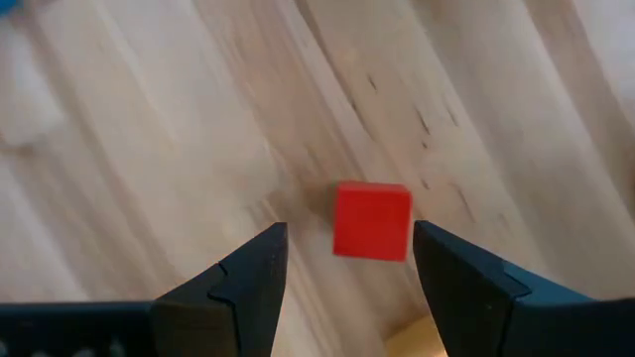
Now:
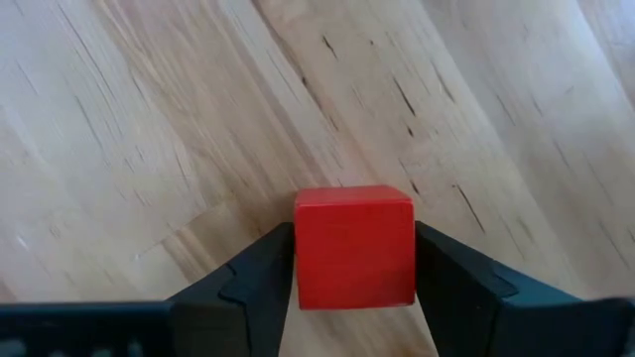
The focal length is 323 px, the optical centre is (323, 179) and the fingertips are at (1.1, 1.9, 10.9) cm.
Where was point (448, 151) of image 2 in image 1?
[451, 161]
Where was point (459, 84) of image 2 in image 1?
[462, 114]
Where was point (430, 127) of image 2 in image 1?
[439, 143]
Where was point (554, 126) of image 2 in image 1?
[532, 149]
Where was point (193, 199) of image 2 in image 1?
[271, 179]
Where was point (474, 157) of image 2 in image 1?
[470, 167]
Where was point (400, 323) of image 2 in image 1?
[404, 277]
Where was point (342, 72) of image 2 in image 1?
[380, 102]
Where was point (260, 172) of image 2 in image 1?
[318, 164]
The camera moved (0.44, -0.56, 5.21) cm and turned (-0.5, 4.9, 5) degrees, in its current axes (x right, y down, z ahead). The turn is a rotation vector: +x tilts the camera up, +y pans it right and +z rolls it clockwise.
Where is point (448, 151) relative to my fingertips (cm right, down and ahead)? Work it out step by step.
Same point in image 1: (451, 161)
Lens distortion: small
With the camera's turn undone = (451, 161) rotated by (0.5, -4.9, -5) degrees = (418, 149)
Disparity in x = 418 − 448 = -30 px
Pixels from centre = 418 − 323 = 95 px
Depth = (focal length × move right − pixels from centre × move ahead) ÷ disparity = (323 × 0.44 − 95 × 5.21) ÷ (-30) = (142.12 − 494.95) ÷ (-30) = -352.83 ÷ (-30) = 11.8 cm
Right of the camera = (x − centre x) × depth ÷ focal length = (448 − 323) × 11.8 ÷ 323 = 4.6 cm
Down from the camera = (y − centre y) × depth ÷ focal length = (151 − 179) × 11.8 ÷ 323 = -1.0 cm
From the fingertips = (right, down, depth) − fingertips = (4.6, -1.0, 11.8) − (1.1, 1.9, 10.9) = (3.5, -2.9, 0.9) cm
Would the fingertips close on that exact spot? no
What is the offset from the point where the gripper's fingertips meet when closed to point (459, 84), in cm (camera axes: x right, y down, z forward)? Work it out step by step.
Same point in image 1: (462, 114)
Lens distortion: small
With the camera's turn undone = (462, 114) rotated by (0.5, -4.9, -5) degrees = (425, 103)
Disparity in x = 425 − 459 = -34 px
Pixels from centre = 425 − 323 = 102 px
Depth = (focal length × move right − pixels from centre × move ahead) ÷ disparity = (323 × 0.44 − 102 × 5.21) ÷ (-34) = (142.12 − 531.42) ÷ (-34) = -389.3 ÷ (-34) = 11.5 cm
Right of the camera = (x − centre x) × depth ÷ focal length = (459 − 323) × 11.5 ÷ 323 = 4.8 cm
Down from the camera = (y − centre y) × depth ÷ focal length = (84 − 179) × 11.5 ÷ 323 = -3.4 cm
From the fingertips = (right, down, depth) − fingertips = (4.8, -3.4, 11.5) − (1.1, 1.9, 10.9) = (3.7, -5.3, 0.6) cm
Would the fingertips close on that exact spot? no
